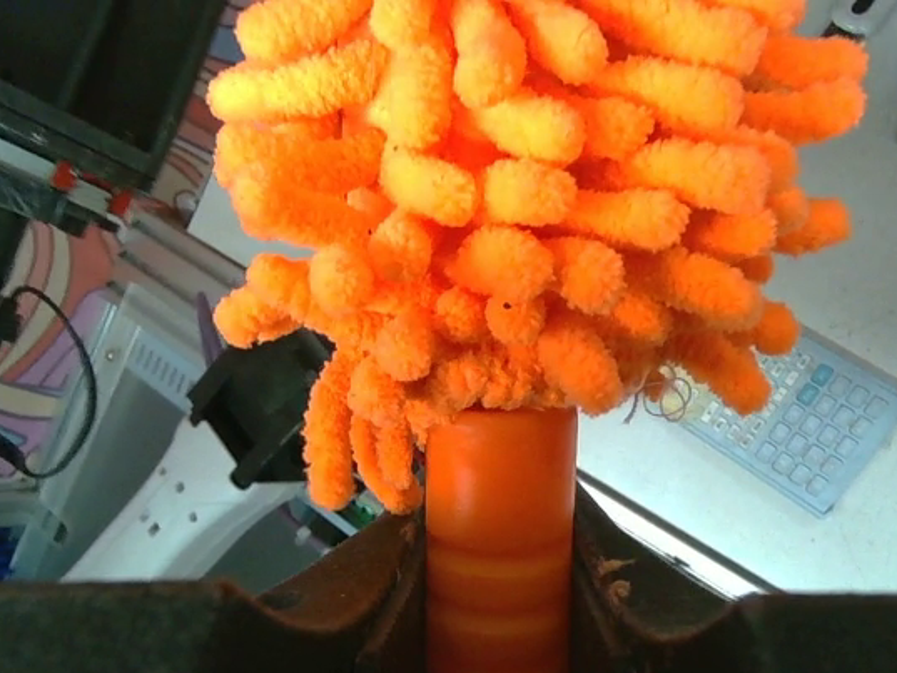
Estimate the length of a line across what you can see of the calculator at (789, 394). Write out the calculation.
Physical span ≈ 8.4 cm
Endpoints: (741, 467), (825, 340)
Span in pixels = √((825 - 741)² + (467 - 340)²) = 152 px
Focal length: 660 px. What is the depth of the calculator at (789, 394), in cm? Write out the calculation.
Depth = focal length · physical span / span in pixels = 660 · 8.4 / 152 = 36.5 cm
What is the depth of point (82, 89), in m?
0.170
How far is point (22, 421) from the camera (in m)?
0.597
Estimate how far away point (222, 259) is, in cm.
54.9
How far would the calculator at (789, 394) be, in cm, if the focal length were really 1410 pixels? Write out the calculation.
Depth = focal length · physical span / span in pixels = 1410 · 8.4 / 152 = 77.9 cm
